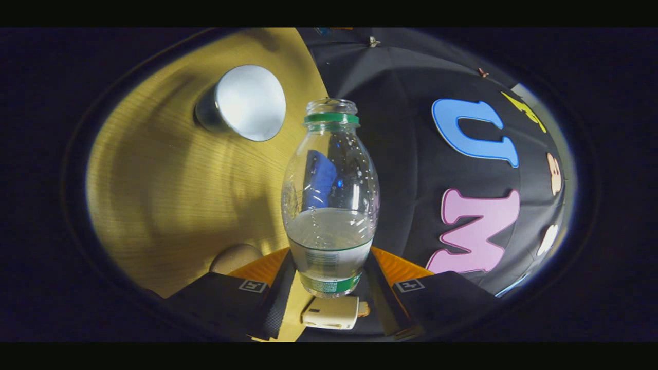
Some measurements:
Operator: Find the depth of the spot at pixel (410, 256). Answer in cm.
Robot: 48.7 cm
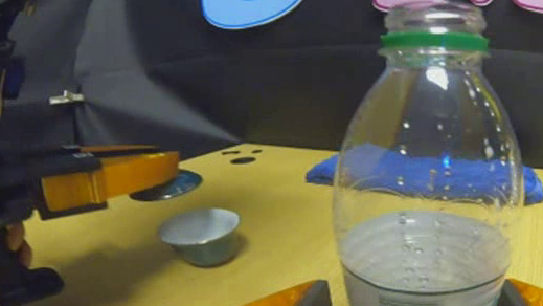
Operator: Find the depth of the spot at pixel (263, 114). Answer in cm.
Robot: 79.5 cm
